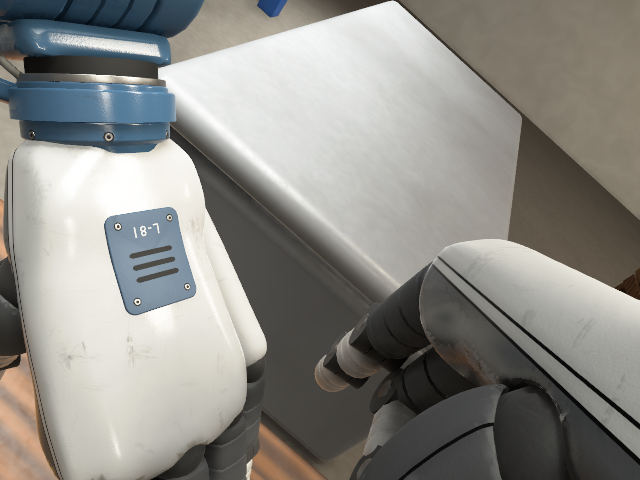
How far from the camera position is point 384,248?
1.516 metres

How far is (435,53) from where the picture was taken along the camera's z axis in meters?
3.392

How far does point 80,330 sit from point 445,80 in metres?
3.195

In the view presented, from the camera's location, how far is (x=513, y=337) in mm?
111

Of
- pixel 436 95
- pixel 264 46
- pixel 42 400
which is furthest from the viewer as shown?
pixel 436 95

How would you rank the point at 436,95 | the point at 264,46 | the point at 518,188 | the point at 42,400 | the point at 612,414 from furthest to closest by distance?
the point at 518,188, the point at 436,95, the point at 264,46, the point at 42,400, the point at 612,414

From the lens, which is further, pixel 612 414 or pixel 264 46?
pixel 264 46

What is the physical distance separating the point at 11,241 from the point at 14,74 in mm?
65

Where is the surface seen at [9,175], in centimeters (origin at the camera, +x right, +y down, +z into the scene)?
(-12.3, -2.5, 20.5)

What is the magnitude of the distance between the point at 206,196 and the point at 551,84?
7.479m

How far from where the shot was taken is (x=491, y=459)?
9.2cm

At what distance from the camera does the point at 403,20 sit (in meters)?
3.448

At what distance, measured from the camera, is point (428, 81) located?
2884 mm

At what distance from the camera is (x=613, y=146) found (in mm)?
7730

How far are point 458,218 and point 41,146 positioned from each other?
1.867 metres

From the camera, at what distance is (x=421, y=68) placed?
2.968 meters

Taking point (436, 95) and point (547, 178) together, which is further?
point (547, 178)

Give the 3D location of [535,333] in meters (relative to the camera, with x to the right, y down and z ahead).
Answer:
(0.044, 0.019, 0.106)

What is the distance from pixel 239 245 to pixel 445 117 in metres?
1.529

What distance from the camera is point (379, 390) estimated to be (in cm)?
23.0

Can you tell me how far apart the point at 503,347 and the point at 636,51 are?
28.209ft

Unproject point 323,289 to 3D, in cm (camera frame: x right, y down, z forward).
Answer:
(1.0, 14.7, 154.5)

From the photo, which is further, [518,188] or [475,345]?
[518,188]
